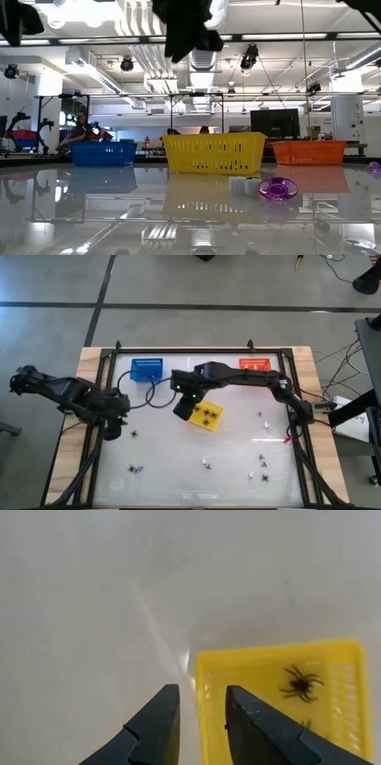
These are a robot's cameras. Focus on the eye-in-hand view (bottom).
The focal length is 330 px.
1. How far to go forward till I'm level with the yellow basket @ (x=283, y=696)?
149 mm.
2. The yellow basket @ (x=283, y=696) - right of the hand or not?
Yep.
